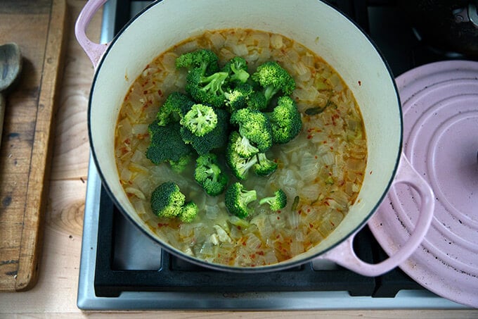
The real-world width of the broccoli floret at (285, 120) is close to 3.3 cm.
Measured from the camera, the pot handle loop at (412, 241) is 63.0 cm away.
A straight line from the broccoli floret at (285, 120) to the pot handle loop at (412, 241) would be 17.6 cm long.
